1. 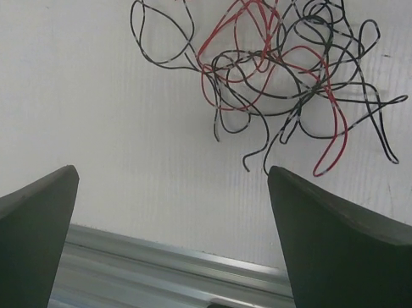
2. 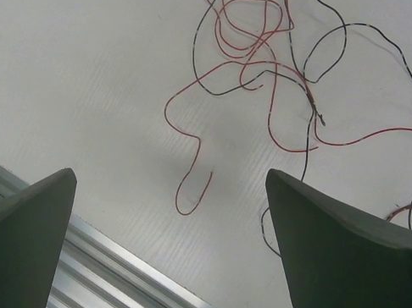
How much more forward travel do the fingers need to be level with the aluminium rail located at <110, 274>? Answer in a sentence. I'd say 2.9 cm.
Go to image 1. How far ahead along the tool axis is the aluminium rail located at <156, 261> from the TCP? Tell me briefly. 3.3 cm or so.
